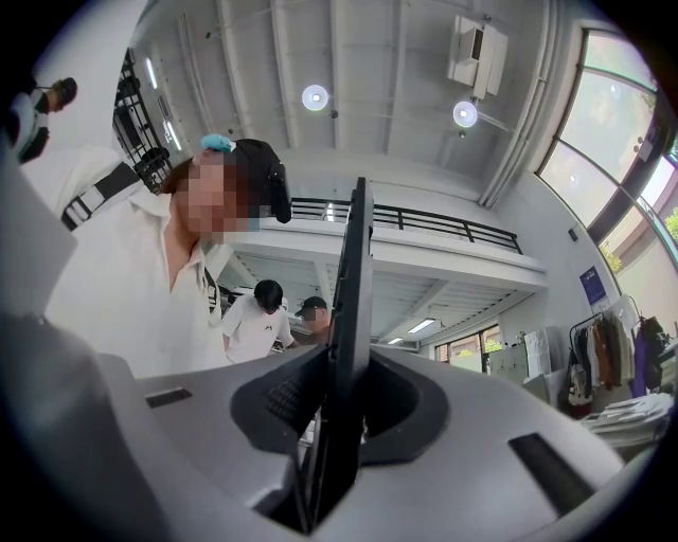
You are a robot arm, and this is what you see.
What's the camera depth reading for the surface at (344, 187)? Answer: The depth is 4.61 m.
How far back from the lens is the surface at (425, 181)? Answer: The camera is 3.41 m from the surface at (425, 181).
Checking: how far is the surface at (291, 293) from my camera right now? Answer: It's about 4.27 m away.
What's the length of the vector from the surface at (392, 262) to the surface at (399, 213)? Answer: The distance is about 1.28 m.
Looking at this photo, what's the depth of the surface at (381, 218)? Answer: Looks like 2.83 m.
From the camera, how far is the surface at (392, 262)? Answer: I'd say 1.97 m.
